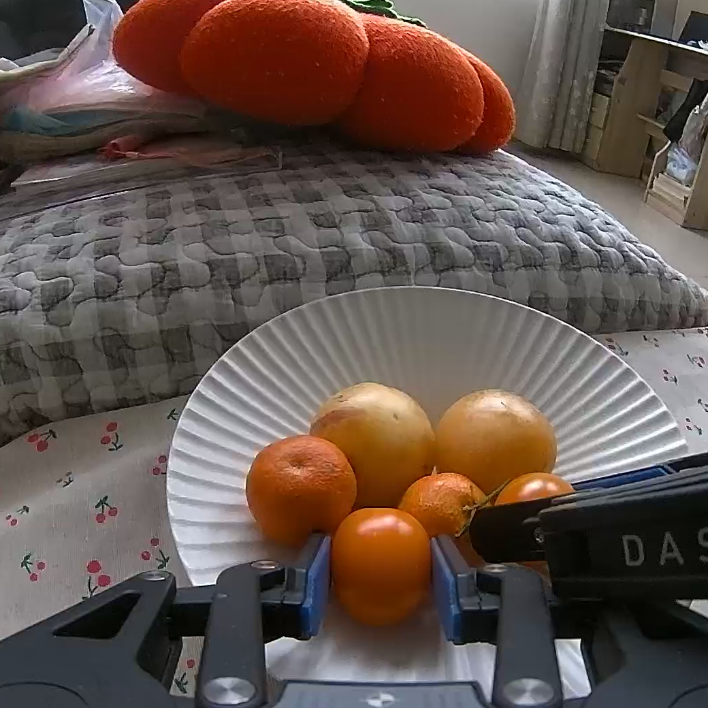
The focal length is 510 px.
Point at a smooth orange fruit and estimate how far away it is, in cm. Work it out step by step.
Position in the image: (380, 564)
Opposite edges: (381, 507), (381, 625)
Apparent span = 625 - 507 = 118 px
Physical span ~ 3.7 cm
Distance = focal length * physical span / apparent span = 510 * 3.7 / 118 = 16.0 cm
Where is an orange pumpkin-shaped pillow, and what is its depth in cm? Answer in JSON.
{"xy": [314, 57], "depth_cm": 26.1}
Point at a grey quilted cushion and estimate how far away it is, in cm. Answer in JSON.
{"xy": [293, 248], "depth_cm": 25.6}
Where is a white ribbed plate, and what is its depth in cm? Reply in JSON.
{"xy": [429, 343], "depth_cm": 25.0}
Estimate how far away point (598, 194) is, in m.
1.67
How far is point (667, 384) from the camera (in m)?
0.29
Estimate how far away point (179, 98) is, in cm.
34.6
